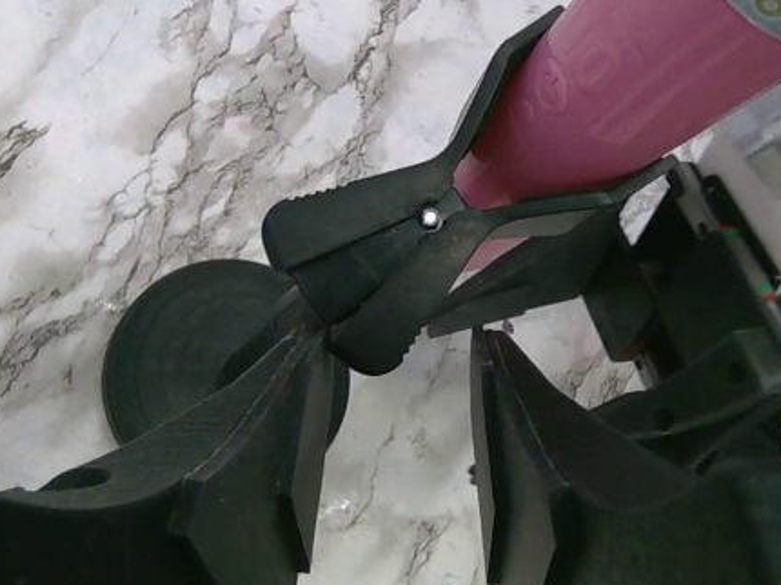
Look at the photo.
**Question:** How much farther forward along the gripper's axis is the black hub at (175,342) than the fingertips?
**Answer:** Looks like 9.0 centimeters.

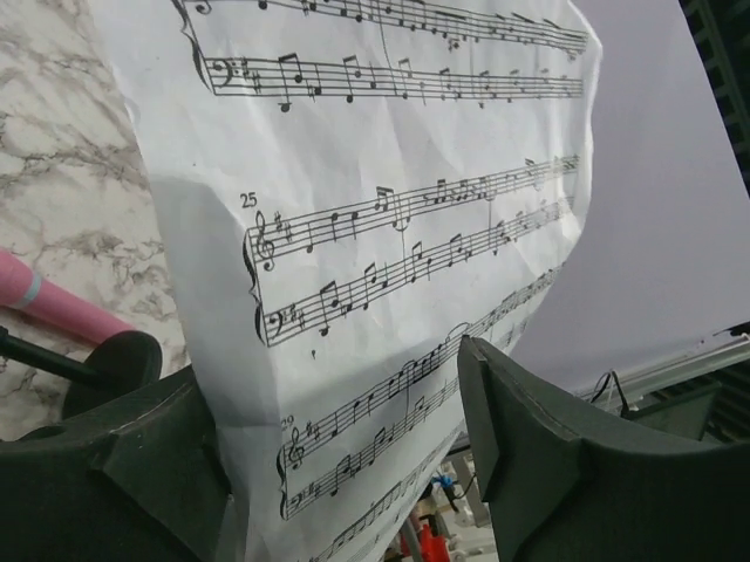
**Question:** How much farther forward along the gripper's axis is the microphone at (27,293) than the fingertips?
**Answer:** Looks like 17.0 centimeters.

